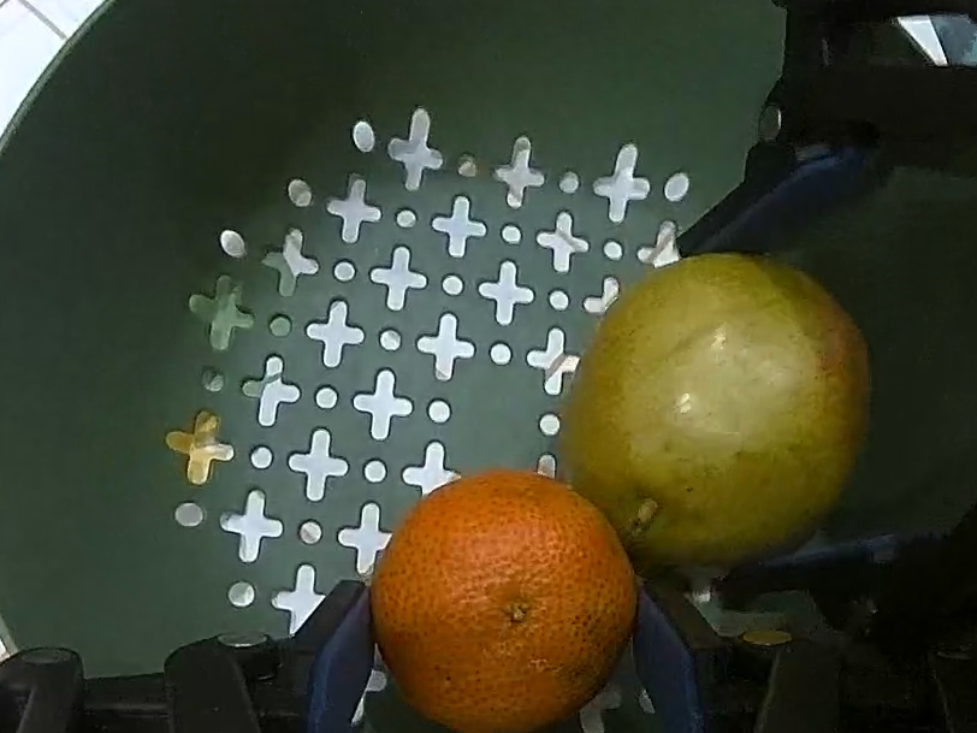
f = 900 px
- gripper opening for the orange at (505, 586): 4.3 cm.
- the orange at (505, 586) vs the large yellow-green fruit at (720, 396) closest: The orange.
